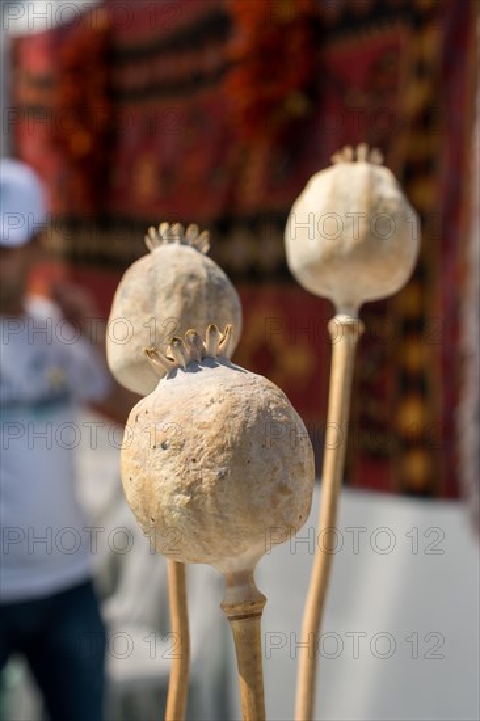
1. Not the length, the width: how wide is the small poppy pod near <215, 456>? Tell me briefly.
Somewhere near 41mm.
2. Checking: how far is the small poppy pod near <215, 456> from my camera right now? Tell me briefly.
The small poppy pod near <215, 456> sits about 336mm away.
